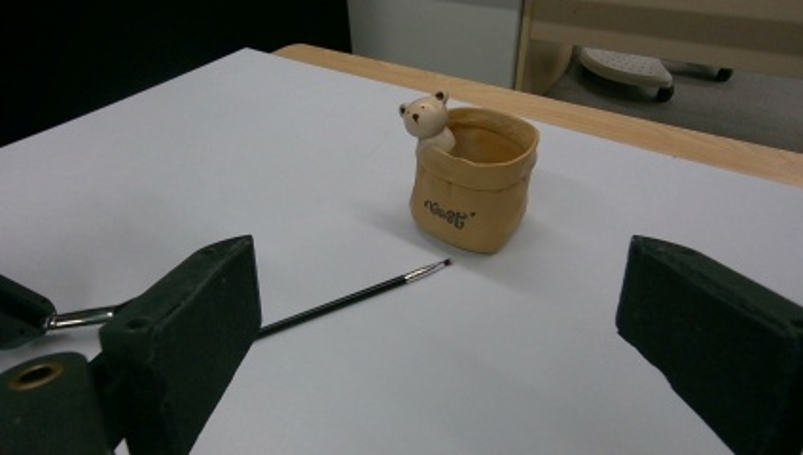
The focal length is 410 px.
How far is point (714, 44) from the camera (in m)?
1.156
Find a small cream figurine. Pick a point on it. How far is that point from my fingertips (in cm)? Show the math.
Where the fingertips would meet: pixel (433, 251), depth ≈ 11.2 cm
Small cream figurine: pixel (425, 112), depth ≈ 24.5 cm
Forward = object depth - fingertip depth = 24.5 - 11.2 = 13.3 cm
Right of the fingertips ≈ 0.6 cm
Down from the fingertips ≈ -7.4 cm
Total distance = sqrt(forward^2 + right^2 + down^2) = sqrt(13.3^2 + 0.6^2 + (-7.4)^2) = 15.2 cm
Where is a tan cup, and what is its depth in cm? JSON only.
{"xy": [472, 179], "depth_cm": 24.7}
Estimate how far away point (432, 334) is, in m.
0.246
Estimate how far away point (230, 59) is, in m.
0.614
